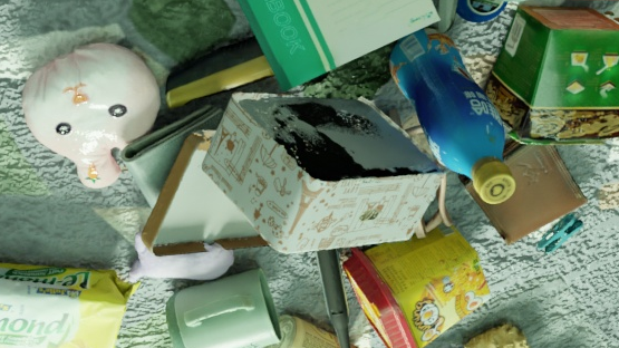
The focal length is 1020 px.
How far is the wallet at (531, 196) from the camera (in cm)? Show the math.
Edges: (482, 211), (564, 162)
Real span ≈ 10.1 cm
Span in pixels = √((564 - 482)² + (211 - 162)²) = 96 px
Distance from the camera = focal length × real span / span in pixels = 1020 × 10.1 / 96 = 107.3 cm
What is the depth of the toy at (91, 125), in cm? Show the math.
Edges: (24, 84), (120, 176)
Real span ≈ 12.0 cm
Span in pixels = √((120 - 24)² + (176 - 84)²) = 133 px
Distance from the camera = focal length × real span / span in pixels = 1020 × 12.0 / 133 = 92.0 cm
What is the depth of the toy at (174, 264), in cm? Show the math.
Edges: (134, 246), (233, 262)
Real span ≈ 10.3 cm
Span in pixels = √((233 - 134)² + (262 - 246)²) = 100 px
Distance from the camera = focal length × real span / span in pixels = 1020 × 10.3 / 100 = 105.1 cm
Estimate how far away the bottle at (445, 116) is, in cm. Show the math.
Edges: (413, 33), (501, 203)
Real span ≈ 16.6 cm
Span in pixels = √((501 - 413)² + (203 - 33)²) = 191 px
Distance from the camera = focal length × real span / span in pixels = 1020 × 16.6 / 191 = 88.6 cm
